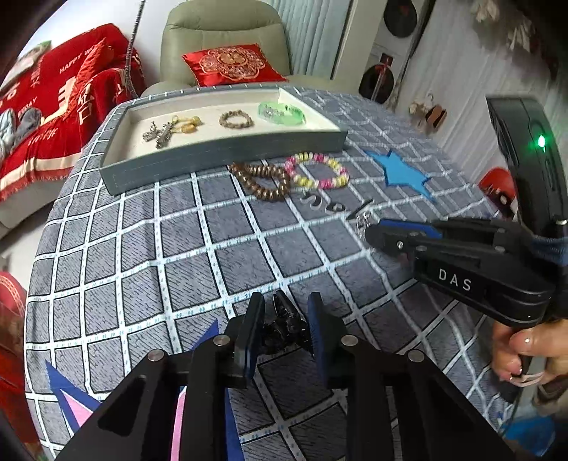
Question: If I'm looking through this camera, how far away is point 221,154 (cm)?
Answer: 20.1

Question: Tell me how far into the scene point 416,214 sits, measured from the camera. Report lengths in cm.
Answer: 22.7

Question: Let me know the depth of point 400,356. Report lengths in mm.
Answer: 67

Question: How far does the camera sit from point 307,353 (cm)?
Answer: 12.2

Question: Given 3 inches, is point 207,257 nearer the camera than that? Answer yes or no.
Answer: No

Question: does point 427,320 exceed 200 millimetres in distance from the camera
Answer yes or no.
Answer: No

